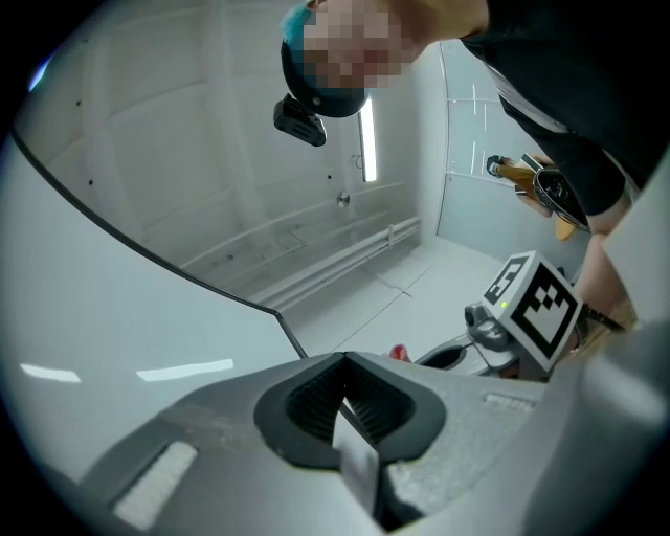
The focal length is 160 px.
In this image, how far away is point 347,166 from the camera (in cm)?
222.8

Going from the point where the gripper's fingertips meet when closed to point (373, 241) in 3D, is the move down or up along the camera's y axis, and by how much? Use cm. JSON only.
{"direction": "up", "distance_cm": 46.8}

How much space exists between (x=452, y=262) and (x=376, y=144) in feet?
7.596

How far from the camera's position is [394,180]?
2.568m

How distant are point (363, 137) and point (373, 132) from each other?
164 mm

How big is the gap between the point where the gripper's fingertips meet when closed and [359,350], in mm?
1552

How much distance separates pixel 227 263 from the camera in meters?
2.016

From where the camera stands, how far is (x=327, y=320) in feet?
5.977

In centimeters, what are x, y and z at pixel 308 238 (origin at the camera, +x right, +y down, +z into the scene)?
(-52.5, -59.6, 264.7)

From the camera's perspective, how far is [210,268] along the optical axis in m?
1.884

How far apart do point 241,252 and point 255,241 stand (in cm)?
27.9

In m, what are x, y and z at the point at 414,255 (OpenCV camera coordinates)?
(1.306, -0.296, 2.605)

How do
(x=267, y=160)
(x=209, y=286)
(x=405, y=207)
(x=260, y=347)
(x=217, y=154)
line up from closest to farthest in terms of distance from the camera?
1. (x=260, y=347)
2. (x=209, y=286)
3. (x=217, y=154)
4. (x=267, y=160)
5. (x=405, y=207)

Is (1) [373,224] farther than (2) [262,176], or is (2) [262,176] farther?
(1) [373,224]

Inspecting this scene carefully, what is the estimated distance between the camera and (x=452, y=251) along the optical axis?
2391 millimetres

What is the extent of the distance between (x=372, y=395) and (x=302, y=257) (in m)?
2.656

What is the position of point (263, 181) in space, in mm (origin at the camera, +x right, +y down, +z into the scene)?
(-1013, -1225, 1834)

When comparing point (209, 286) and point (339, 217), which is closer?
point (209, 286)

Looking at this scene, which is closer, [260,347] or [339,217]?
[260,347]

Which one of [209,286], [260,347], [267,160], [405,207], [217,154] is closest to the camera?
[260,347]

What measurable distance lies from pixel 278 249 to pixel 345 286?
1.177 meters

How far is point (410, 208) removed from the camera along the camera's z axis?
2.653 meters

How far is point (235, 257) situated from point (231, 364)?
7.836 feet

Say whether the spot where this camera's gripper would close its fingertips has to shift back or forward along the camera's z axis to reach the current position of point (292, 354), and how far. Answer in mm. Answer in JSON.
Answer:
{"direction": "forward", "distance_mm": 132}

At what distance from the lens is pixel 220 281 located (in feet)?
6.695

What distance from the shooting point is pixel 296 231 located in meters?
2.471

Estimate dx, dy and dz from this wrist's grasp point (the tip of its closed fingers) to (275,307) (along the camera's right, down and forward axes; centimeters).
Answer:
(-65.6, 30.0, 143.5)
